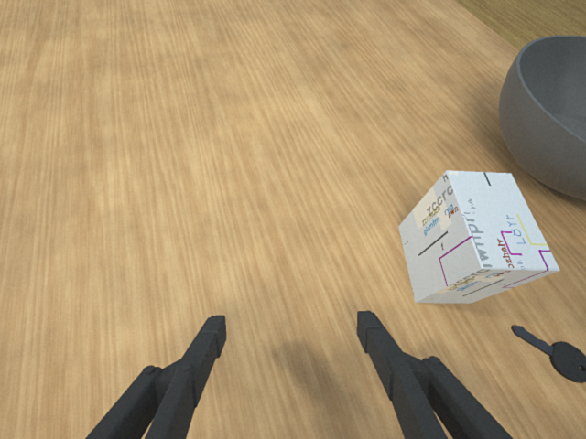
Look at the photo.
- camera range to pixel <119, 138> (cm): 27
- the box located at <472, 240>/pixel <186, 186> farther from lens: pixel <186, 186>
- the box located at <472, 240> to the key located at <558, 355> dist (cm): 13
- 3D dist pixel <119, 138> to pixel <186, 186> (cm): 9
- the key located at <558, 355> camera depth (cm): 20
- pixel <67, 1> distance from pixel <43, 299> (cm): 45
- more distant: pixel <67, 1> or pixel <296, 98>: pixel <67, 1>
